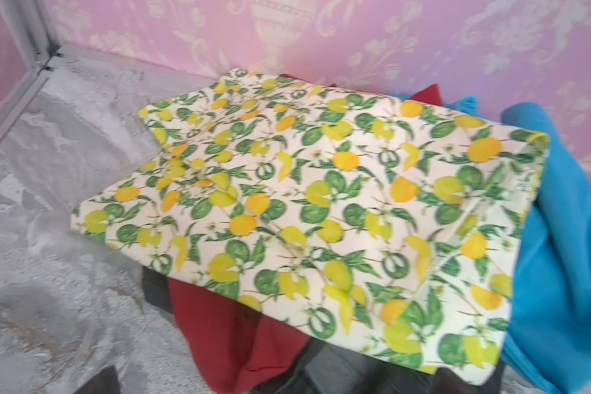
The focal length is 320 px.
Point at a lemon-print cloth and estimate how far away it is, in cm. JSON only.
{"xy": [339, 207], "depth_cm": 25.5}
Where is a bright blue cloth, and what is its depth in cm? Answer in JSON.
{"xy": [574, 304], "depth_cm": 23.8}
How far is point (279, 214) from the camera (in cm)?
25.9
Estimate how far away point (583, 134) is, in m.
0.487
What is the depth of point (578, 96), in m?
0.440
